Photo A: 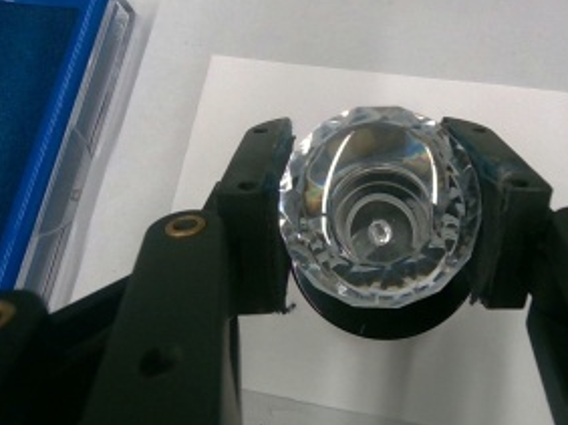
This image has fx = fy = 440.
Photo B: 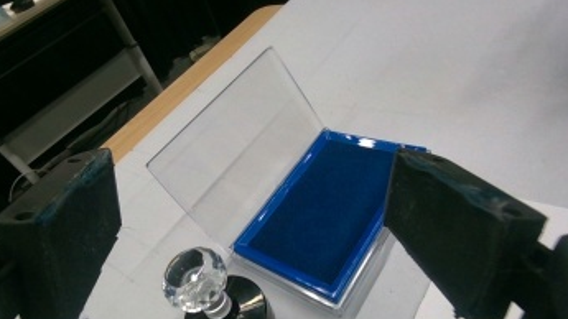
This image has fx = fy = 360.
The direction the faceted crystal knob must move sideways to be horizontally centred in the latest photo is right.
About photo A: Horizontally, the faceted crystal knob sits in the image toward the right.
